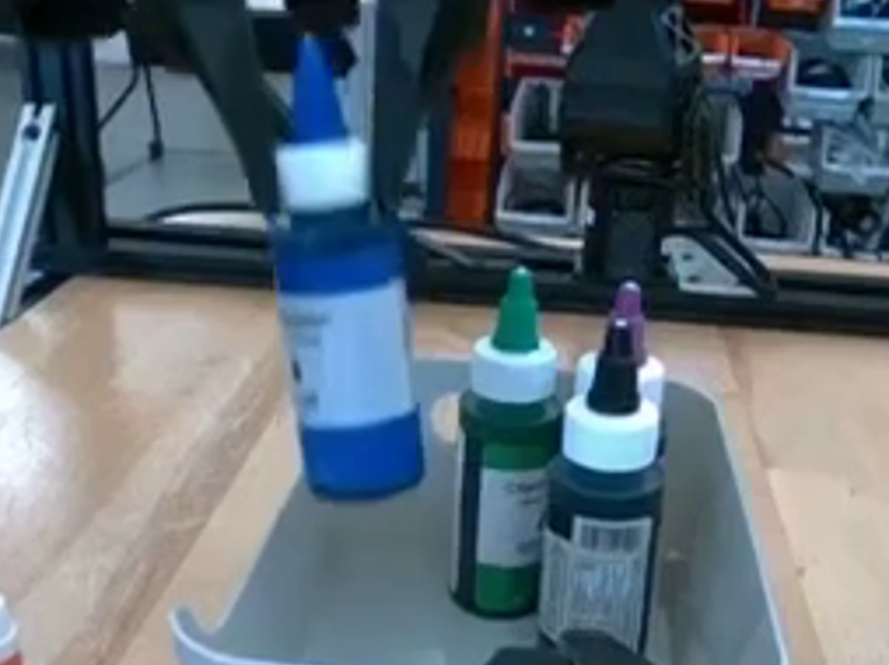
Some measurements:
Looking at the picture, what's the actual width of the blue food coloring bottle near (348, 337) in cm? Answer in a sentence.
The blue food coloring bottle near (348, 337) is approximately 3.2 cm in width.
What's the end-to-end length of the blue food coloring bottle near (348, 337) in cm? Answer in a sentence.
The span of the blue food coloring bottle near (348, 337) along its longest direction is 12.0 cm.
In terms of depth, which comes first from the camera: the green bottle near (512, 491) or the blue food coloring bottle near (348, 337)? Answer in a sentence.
In the comparison between the green bottle near (512, 491) and the blue food coloring bottle near (348, 337), the closer to the camera is the blue food coloring bottle.
